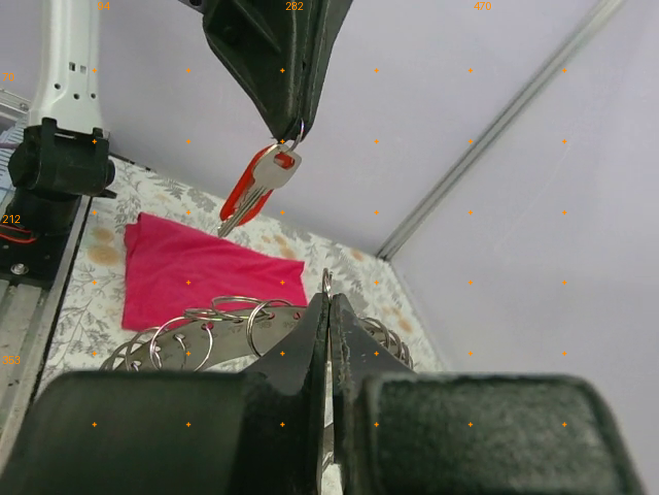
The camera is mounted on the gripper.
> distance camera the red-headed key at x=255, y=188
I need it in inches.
The depth is 7.1 inches.
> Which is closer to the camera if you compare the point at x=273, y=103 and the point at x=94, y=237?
Looks like the point at x=273, y=103.
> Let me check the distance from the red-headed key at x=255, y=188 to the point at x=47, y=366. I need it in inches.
Roughly 14.2 inches.
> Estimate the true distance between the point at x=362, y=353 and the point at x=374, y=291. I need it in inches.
I get 33.2 inches.
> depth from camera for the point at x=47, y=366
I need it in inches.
That's 15.6 inches.
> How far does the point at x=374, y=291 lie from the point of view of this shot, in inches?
36.5 inches from the camera.
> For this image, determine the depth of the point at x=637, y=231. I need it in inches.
Looks like 26.4 inches.
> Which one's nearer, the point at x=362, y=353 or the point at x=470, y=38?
Looks like the point at x=362, y=353.
